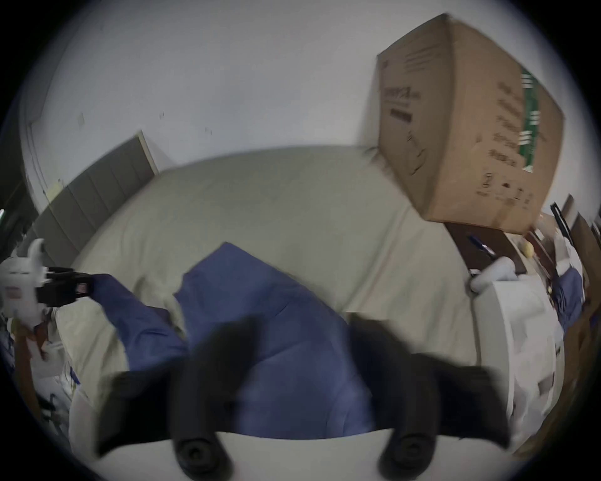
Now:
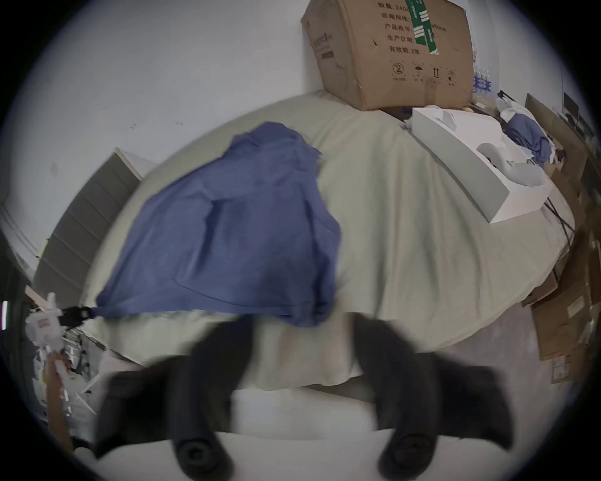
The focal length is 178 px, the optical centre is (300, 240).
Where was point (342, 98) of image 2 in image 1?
[401, 180]
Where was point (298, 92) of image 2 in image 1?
[349, 142]
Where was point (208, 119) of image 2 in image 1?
[242, 139]
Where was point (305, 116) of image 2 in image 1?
[353, 201]
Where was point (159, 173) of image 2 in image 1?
[171, 185]
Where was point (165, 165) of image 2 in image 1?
[181, 175]
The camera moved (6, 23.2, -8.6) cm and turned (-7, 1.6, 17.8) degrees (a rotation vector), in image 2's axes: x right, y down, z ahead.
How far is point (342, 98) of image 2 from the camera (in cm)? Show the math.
Same point in image 1: (401, 180)
Lens distortion: too large to triangulate
Depth by eye: about 56.7 cm
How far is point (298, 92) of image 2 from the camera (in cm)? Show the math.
Same point in image 1: (349, 142)
Lens distortion: too large to triangulate
Depth by eye: about 82.7 cm
